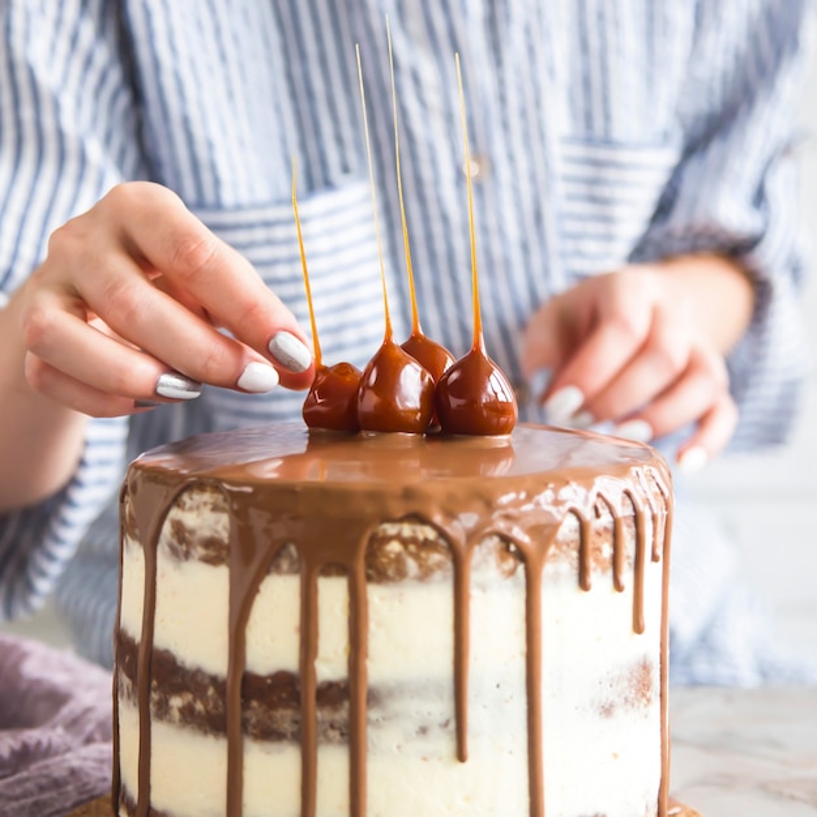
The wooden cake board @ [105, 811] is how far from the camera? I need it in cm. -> 52 centimeters
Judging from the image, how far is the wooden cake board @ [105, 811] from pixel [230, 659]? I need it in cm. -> 9 centimeters
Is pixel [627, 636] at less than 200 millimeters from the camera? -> No
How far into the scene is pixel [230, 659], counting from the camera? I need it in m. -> 0.46 meters
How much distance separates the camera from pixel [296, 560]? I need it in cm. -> 45 centimeters
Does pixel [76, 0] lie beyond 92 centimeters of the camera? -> No
